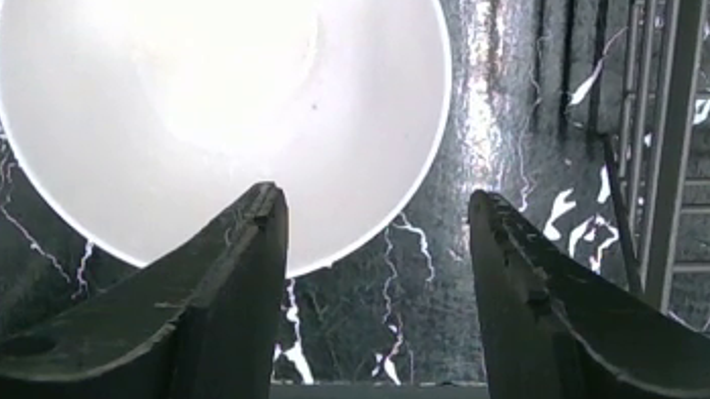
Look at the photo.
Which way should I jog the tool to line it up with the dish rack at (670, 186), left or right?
right
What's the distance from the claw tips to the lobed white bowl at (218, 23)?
12.9 cm
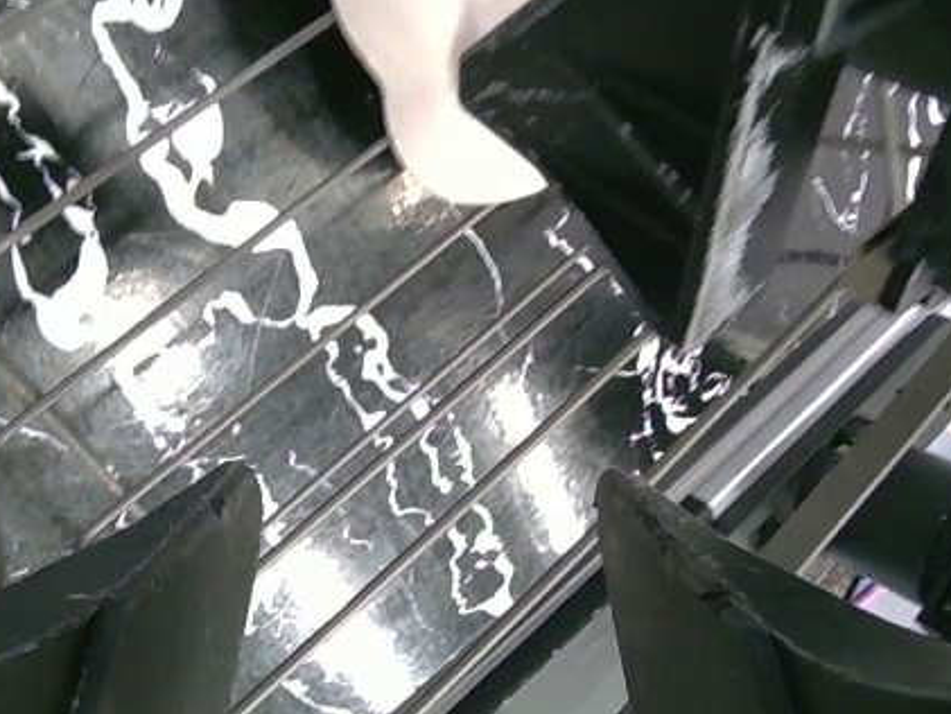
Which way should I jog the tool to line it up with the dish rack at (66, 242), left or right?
left
